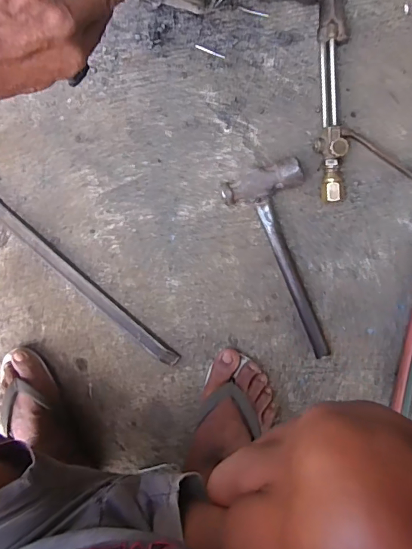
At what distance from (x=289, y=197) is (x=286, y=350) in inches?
8.40

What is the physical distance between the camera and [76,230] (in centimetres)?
60.7

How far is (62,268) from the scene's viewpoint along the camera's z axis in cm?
60.4

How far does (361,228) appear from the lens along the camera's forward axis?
563mm

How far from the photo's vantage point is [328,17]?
1.692 ft

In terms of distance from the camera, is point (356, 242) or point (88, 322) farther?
point (88, 322)

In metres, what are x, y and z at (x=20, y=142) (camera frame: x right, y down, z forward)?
(-0.269, -0.192, 0.599)

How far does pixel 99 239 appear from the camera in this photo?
0.602 meters

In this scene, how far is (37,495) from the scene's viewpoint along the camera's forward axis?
41.8 centimetres

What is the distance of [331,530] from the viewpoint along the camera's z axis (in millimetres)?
208

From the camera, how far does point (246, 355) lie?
602mm

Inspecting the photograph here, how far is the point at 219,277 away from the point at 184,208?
109 mm

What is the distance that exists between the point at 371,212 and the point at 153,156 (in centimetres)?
30.3

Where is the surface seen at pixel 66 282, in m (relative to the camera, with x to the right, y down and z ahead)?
(-0.207, 0.012, 0.618)

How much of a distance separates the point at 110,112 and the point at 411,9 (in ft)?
1.319

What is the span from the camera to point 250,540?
0.852 feet

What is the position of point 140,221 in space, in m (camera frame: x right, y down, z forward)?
(-0.094, -0.075, 0.593)

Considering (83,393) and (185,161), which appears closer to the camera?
(185,161)

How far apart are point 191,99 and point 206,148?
2.69 inches

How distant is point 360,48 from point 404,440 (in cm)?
49.2
